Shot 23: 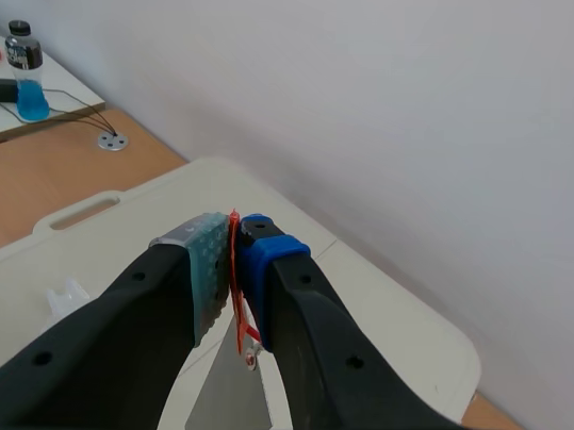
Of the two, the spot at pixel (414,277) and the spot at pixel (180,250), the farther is the spot at pixel (414,277).
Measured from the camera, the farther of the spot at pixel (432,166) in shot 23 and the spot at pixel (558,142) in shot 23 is the spot at pixel (432,166) in shot 23.
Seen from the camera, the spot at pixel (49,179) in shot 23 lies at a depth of 878mm.
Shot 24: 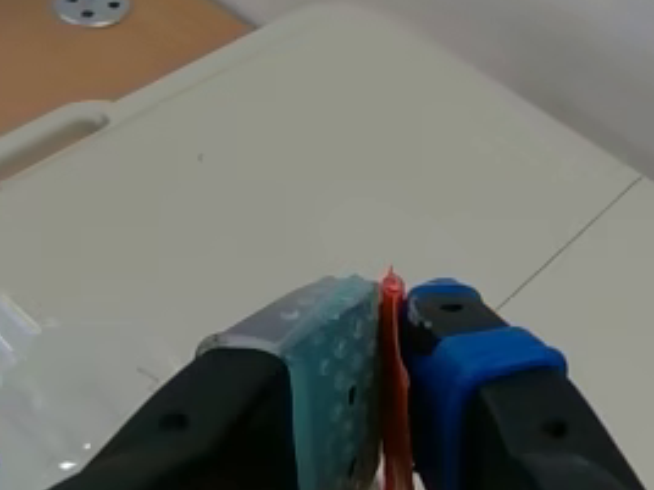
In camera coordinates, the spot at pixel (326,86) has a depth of 653mm.
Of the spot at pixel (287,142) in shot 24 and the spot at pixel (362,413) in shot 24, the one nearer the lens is the spot at pixel (362,413) in shot 24.
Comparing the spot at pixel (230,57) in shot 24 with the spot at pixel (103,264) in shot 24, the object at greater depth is the spot at pixel (230,57) in shot 24.
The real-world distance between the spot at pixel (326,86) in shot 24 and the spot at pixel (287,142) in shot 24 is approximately 62mm.
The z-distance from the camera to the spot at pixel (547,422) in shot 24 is 90mm.
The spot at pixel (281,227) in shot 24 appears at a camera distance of 568mm.
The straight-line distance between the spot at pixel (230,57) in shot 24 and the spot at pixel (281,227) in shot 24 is 156mm.
